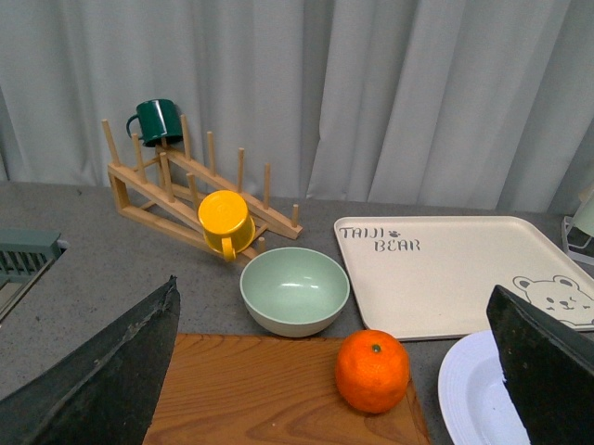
Query: The orange at [372, 369] width (inches)?
Result: 2.8 inches
Query: What's the z-distance of the orange at [372, 369] from the camera (inches)?
Result: 13.4 inches
